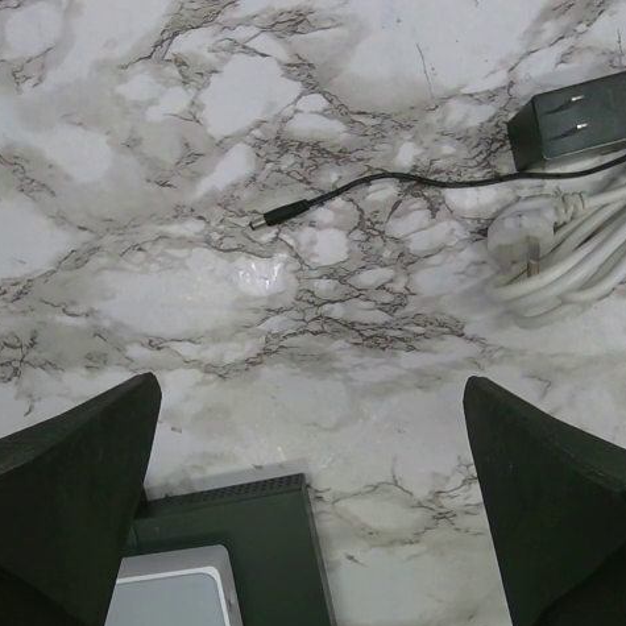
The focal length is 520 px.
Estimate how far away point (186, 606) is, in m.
0.276
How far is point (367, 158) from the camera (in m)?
0.296
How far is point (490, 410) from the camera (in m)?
0.124
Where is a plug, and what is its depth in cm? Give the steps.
Position in the image: (521, 233)
Endpoints: (487, 231), (553, 237)
Span in the image = √((553 - 487)² + (237 - 231)²) = 66 px
Real span ≈ 3.4 cm
Depth = focal length · real span / span in the image = 520 · 3.4 / 66 = 26.8 cm
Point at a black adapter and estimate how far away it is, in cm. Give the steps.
Position in the image: (617, 111)
Endpoints: (589, 82), (607, 151)
Span in the image = √((607 - 589)² + (151 - 82)²) = 71 px
Real span ≈ 3.4 cm
Depth = focal length · real span / span in the image = 520 · 3.4 / 71 = 24.9 cm
